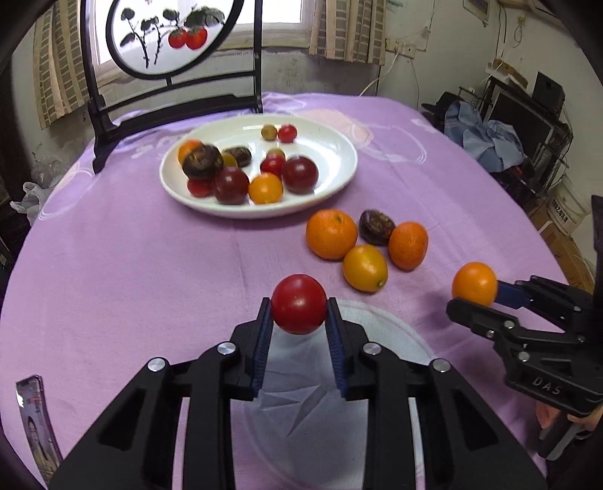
Q: I want to know how far the yellow fruit at (x=365, y=268) is from the camera. Answer in cm.
A: 17.3 centimeters
Q: Out of the orange at (x=474, y=284) and the purple cloth at (x=132, y=271), which is closer in?
A: the orange
Q: Measure the straight-line distance from the orange at (x=474, y=284) to the yellow fruit at (x=365, y=268). Answer in cm.
A: 8.5 centimeters
Q: From this vantage point, how far off is the red tomato at (x=299, y=303)? Answer in cm.
A: 10.7 centimeters
